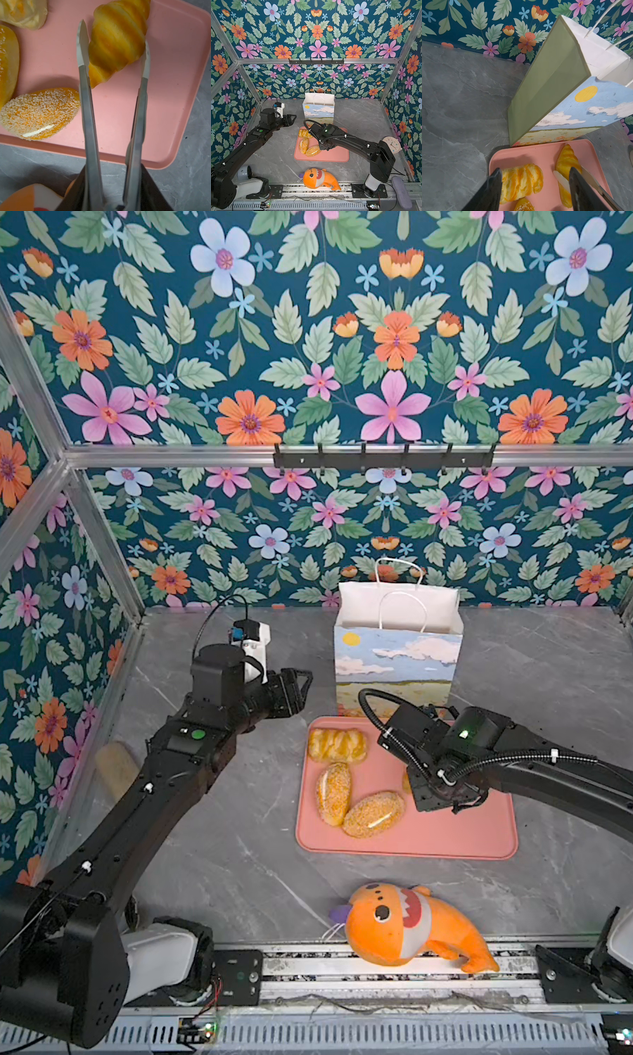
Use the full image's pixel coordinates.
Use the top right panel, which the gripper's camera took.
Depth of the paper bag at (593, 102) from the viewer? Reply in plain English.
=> The camera sees the paper bag at (593, 102) at a depth of 16.6 cm.
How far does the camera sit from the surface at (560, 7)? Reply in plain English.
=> From where the picture was taken, the surface at (560, 7) is about 37.7 cm away.
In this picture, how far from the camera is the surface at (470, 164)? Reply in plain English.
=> In this image, the depth of the surface at (470, 164) is roughly 27.1 cm.
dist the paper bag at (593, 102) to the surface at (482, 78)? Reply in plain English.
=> The paper bag at (593, 102) and the surface at (482, 78) are 33.2 cm apart.
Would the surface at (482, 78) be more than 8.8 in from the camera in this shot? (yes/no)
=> yes
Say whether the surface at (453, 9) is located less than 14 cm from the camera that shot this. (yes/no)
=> no
